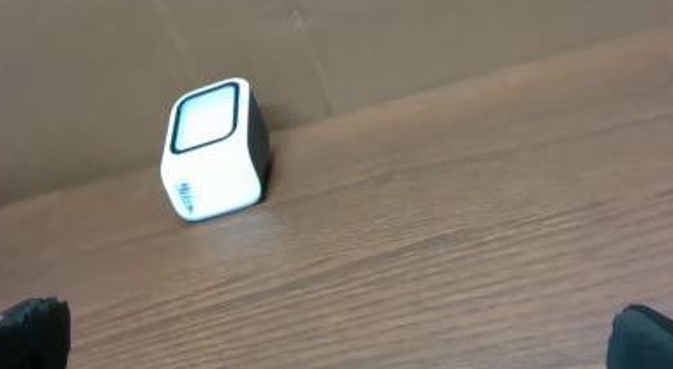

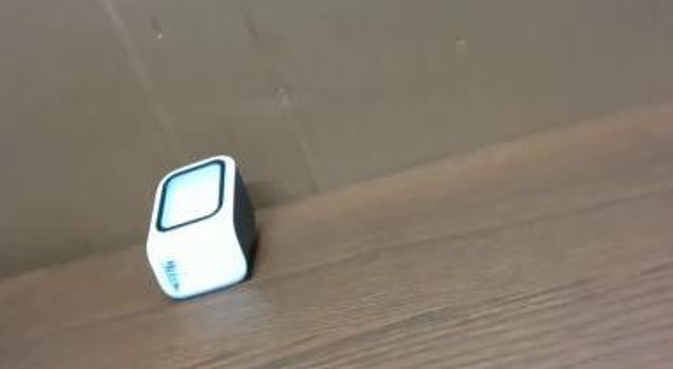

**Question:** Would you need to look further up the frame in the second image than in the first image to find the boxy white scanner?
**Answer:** no

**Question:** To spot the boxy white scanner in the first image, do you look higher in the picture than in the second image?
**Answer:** yes

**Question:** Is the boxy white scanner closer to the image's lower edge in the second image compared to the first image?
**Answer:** yes

